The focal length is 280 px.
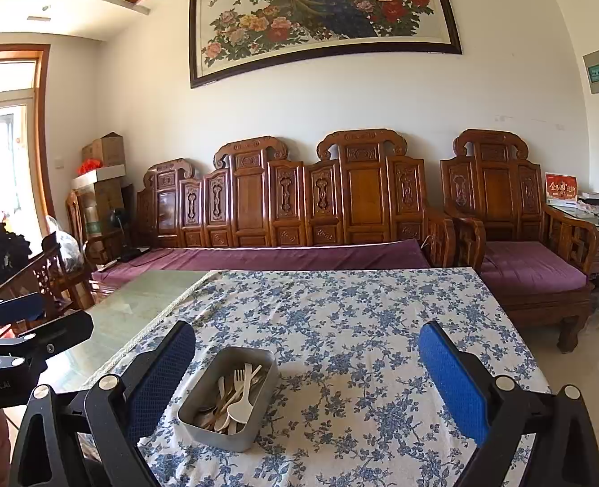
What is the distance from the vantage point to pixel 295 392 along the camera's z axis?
1.487ft

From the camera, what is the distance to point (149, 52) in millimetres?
1648

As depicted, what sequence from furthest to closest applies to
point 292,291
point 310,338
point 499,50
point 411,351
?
point 499,50
point 292,291
point 310,338
point 411,351

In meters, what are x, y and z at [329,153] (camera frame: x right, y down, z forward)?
(0.171, -0.525, 1.552)

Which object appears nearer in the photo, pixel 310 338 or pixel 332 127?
pixel 310 338

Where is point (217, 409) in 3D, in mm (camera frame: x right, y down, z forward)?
(-146, 291, 411)

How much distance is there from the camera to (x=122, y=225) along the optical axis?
175.5 cm

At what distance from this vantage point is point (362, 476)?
272 millimetres

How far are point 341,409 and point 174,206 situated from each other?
1874 mm

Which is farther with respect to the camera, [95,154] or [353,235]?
[95,154]

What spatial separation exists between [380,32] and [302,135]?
2.757ft

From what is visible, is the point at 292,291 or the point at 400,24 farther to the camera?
the point at 400,24

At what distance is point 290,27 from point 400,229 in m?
1.435

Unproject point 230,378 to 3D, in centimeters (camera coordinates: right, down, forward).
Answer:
(-13.9, 27.0, 49.7)

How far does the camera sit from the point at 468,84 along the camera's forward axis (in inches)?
48.00

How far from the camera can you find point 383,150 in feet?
4.768

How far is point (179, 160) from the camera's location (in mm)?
1822

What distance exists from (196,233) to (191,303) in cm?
111.1

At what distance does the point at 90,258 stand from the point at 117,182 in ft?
2.256

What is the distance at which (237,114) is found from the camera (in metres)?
1.654

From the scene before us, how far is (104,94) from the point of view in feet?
6.136

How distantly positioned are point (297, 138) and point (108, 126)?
1845mm

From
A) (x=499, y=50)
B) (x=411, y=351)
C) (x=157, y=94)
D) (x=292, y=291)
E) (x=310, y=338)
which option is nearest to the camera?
(x=411, y=351)
